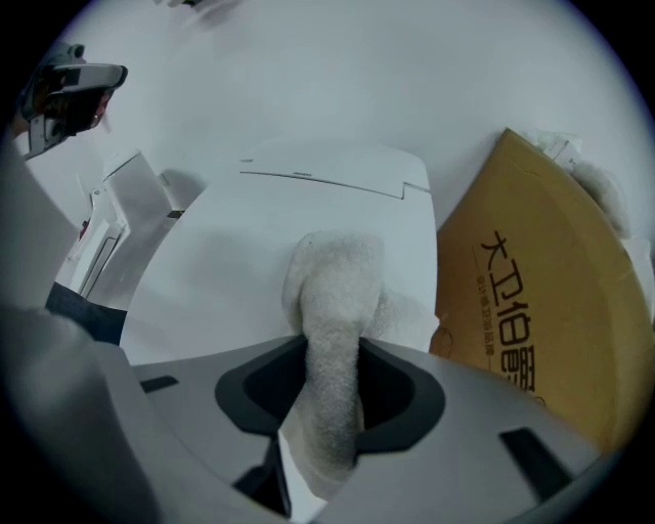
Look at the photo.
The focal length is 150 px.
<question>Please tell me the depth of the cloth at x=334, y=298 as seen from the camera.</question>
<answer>3.4 in</answer>
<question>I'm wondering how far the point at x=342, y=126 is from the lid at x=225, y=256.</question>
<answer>17.9 in</answer>
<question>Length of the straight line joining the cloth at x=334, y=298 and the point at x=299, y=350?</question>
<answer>1.3 in</answer>
